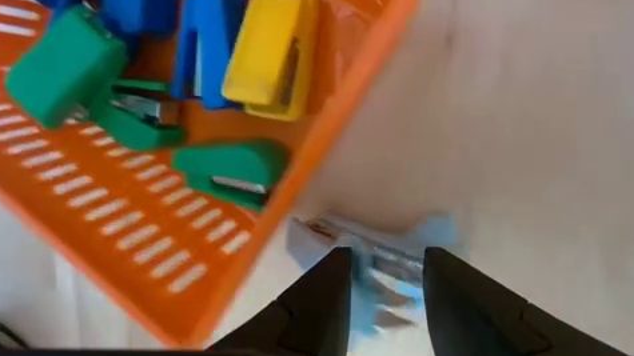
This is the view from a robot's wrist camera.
Q: Is the orange basket at (x=115, y=247) less than 20 cm from where the fingers end? Yes or no?
A: yes
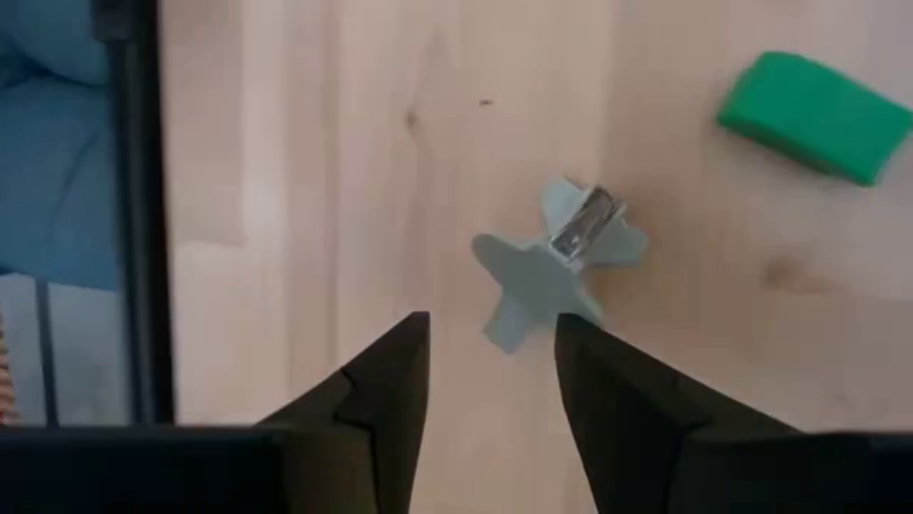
Q: Is the grey staple remover at (x=557, y=264) less than 7.3 cm from where the fingers end? Yes or no?
A: yes
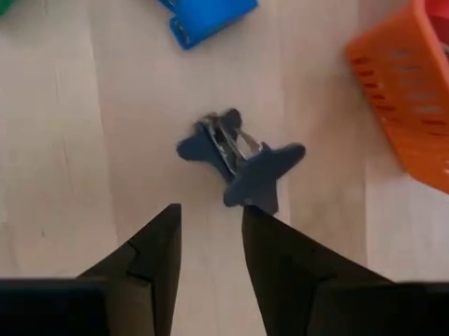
Q: Is the orange basket at (x=427, y=111) less than 20 cm from where the fingers end? Yes or no?
A: yes
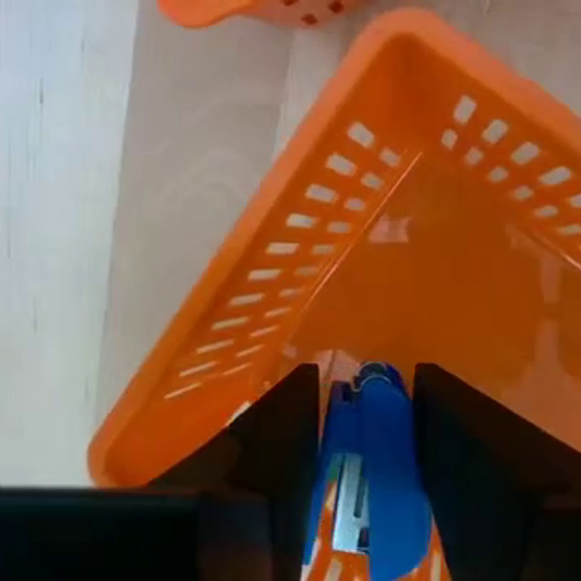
Q: Is the blue stapler at (x=368, y=468) less than 0.86 cm from where the fingers end? Yes or no?
A: no
